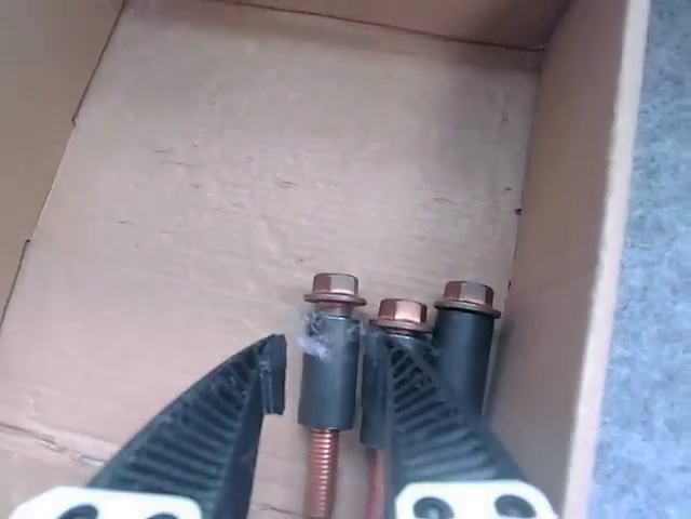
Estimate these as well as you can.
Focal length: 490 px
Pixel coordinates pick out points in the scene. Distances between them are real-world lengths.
Point (427, 297) and point (637, 471) are 88 mm apart.
Weighing point (637, 471) against point (421, 108) for camera distance, the nearer is point (637, 471).
The depth at point (202, 190) is 201 mm.
The estimated depth of point (427, 297) from the camera is 181 mm.
The camera sees point (326, 203) at a depth of 195 mm.
